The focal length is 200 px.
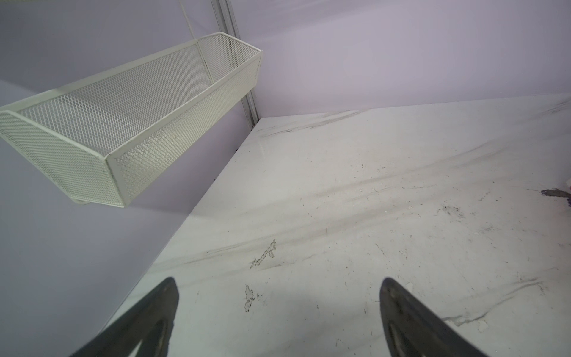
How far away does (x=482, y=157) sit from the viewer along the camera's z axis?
1.036 ft

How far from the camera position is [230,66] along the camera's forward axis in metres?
0.410

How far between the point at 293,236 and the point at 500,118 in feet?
1.436

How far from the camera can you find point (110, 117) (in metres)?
0.269

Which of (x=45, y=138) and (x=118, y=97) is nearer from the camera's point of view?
(x=45, y=138)

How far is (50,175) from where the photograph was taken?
214 mm

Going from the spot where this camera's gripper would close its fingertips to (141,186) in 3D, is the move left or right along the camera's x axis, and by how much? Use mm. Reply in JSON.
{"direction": "left", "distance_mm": 142}

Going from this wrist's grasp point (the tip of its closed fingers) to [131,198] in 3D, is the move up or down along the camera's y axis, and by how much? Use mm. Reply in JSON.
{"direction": "up", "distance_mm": 29}

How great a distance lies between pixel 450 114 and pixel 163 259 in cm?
59.8

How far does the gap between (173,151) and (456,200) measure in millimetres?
369

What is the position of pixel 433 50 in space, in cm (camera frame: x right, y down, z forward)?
(33.1, -25.2, 43.3)

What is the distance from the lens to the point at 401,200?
0.292 meters

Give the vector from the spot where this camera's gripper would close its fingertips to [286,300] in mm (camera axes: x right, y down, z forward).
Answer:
(8, 82, 135)

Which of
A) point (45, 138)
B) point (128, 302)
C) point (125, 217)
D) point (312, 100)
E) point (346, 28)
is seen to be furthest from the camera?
point (312, 100)

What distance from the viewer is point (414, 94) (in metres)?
0.491

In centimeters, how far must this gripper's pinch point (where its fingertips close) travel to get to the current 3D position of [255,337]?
16.0

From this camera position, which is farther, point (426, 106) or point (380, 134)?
point (426, 106)

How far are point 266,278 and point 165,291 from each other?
18.8 centimetres

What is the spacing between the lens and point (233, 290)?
25.2 centimetres

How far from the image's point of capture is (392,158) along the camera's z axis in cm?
36.2

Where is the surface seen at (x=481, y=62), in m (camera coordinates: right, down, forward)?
(0.422, -0.219, 0.419)

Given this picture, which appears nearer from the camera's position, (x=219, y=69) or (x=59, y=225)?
(x=59, y=225)

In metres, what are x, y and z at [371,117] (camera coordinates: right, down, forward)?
(0.219, -0.131, 0.484)

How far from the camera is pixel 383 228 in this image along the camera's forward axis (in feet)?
0.874

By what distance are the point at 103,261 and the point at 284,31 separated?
565mm

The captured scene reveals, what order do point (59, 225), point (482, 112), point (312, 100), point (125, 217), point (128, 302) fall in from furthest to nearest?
point (312, 100) > point (482, 112) > point (125, 217) > point (128, 302) > point (59, 225)

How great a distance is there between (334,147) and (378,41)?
0.831 feet
